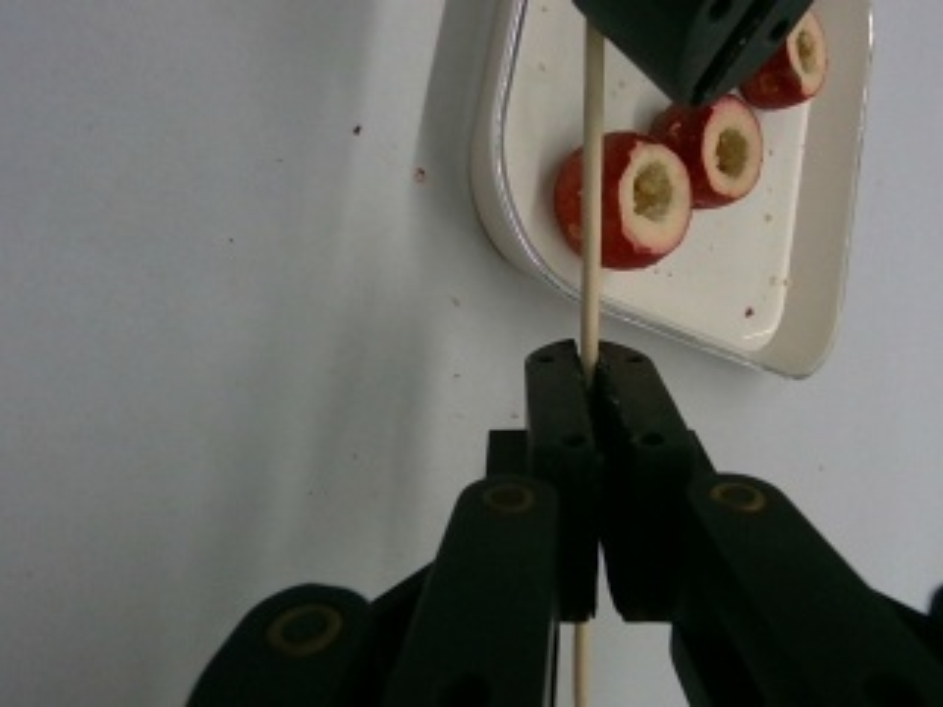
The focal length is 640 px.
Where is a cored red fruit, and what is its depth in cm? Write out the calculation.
Location: (788, 81)
Edges: (764, 106), (824, 38)
Span in the image = sqrt((824 - 764)^2 + (106 - 38)^2) = 91 px
True span: about 2.9 cm
Depth = focal length * true span / span in the image = 640 * 2.9 / 91 = 20.4 cm
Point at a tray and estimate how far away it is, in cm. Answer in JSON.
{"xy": [741, 296], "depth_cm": 20.3}
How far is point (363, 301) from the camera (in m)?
0.121
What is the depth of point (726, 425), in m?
0.206
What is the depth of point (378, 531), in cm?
12.5
